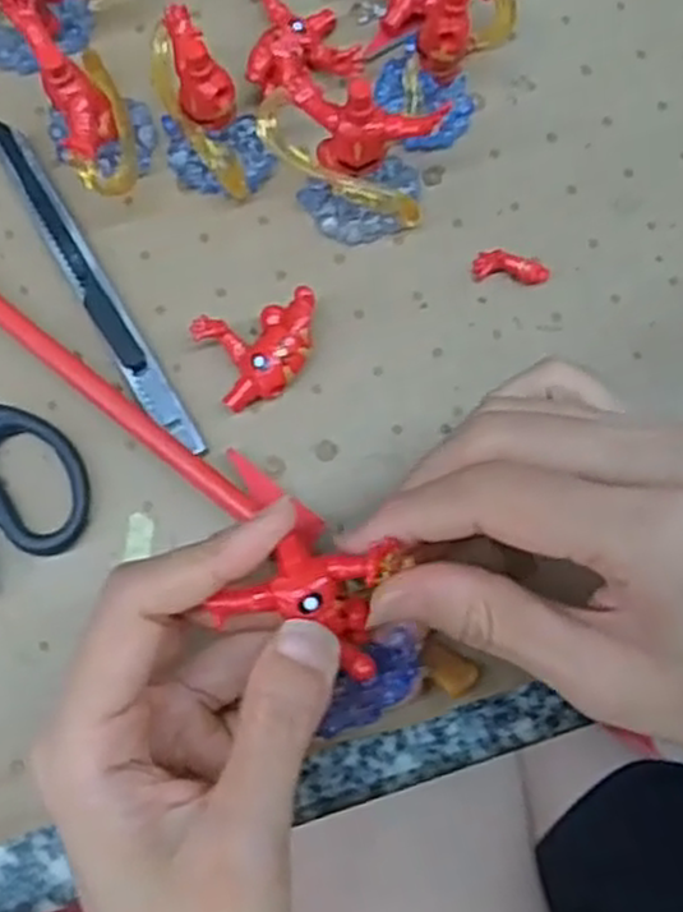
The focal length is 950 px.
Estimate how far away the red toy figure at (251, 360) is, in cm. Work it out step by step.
Edges: (190, 335), (316, 297)
True size ≈ 4.0 cm
Apparent size = √((316 - 190)² + (335 - 297)²) = 132 px
Depth = focal length · true size / apparent size = 950 · 4.0 / 132 = 28.8 cm
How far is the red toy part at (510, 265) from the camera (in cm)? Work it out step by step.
Edges: (471, 264), (550, 272)
True size ≈ 2.5 cm
Apparent size = √((550 - 471)² + (272 - 264)²) = 79 px
Depth = focal length · true size / apparent size = 950 · 2.5 / 79 = 30.1 cm
